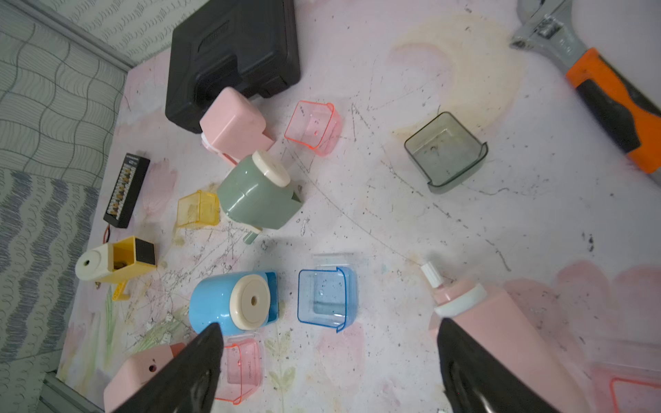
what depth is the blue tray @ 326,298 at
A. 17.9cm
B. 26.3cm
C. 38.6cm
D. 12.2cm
B
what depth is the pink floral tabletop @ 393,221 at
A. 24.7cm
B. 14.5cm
A
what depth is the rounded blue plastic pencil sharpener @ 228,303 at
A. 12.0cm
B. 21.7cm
B
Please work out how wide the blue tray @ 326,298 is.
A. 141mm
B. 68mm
B
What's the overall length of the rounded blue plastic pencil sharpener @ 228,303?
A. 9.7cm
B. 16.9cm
A
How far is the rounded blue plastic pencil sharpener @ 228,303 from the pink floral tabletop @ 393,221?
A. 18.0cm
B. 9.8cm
A
